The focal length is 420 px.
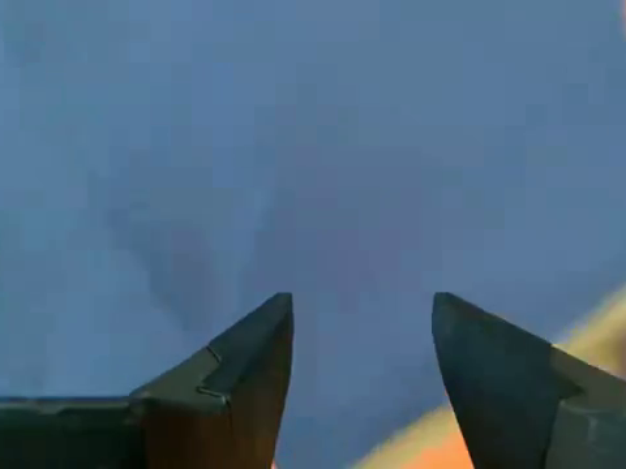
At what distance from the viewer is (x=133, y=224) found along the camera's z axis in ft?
0.501

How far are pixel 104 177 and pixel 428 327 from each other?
0.145 m

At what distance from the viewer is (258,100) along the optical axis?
0.155 m

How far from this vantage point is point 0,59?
0.134 metres

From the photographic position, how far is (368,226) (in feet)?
0.568

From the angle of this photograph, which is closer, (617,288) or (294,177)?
(294,177)

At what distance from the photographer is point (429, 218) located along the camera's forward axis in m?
0.179

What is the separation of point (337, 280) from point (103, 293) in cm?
8.9

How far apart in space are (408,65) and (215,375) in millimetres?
144

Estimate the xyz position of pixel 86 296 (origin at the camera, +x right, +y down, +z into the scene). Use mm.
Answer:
(-82, 22, 153)

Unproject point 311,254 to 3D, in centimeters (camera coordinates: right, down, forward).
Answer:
(-0.1, 0.8, 17.0)

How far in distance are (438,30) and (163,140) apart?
114 mm

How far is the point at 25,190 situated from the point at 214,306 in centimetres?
7.6

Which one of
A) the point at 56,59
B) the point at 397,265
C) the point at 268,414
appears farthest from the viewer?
the point at 397,265

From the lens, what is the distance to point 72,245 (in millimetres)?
149

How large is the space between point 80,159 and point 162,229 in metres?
0.036

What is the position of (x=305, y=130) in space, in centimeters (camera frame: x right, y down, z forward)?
(-0.3, -3.9, 16.1)

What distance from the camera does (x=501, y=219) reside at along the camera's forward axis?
188 millimetres

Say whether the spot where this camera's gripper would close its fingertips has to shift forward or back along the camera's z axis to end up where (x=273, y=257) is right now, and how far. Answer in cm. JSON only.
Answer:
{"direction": "forward", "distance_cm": 5.7}

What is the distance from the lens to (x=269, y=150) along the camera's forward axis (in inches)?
6.26

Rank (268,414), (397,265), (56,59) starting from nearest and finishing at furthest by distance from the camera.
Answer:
(268,414)
(56,59)
(397,265)

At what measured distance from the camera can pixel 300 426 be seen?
0.599 feet

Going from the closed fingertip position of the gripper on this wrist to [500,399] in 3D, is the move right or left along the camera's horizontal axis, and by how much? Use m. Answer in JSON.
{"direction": "right", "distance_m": 0.020}

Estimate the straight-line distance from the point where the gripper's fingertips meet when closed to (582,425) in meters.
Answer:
0.061

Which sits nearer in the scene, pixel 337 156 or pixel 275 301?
pixel 275 301

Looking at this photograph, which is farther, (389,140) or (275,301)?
(389,140)

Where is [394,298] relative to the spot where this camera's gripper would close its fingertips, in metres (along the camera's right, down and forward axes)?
(0.023, 0.008, 0.073)
